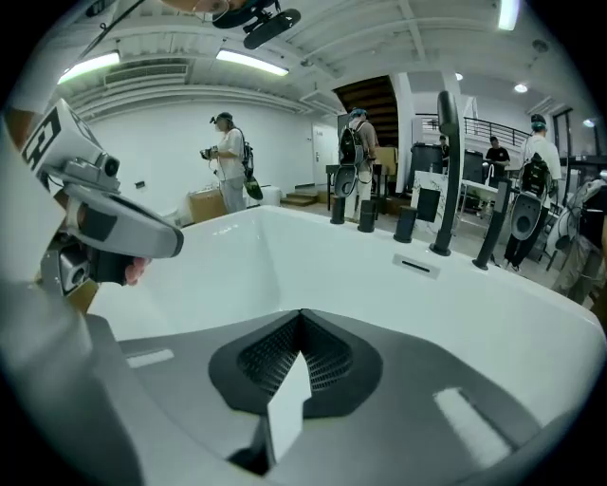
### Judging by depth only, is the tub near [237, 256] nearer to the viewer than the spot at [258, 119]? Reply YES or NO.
YES.

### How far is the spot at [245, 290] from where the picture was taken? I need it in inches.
25.3 inches.

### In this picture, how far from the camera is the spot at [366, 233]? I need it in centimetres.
36.9 centimetres.

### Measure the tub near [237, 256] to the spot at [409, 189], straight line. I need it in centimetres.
295.4 centimetres.

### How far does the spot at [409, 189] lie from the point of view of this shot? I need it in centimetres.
222.7 centimetres.

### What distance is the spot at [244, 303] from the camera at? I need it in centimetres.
62.9 centimetres.

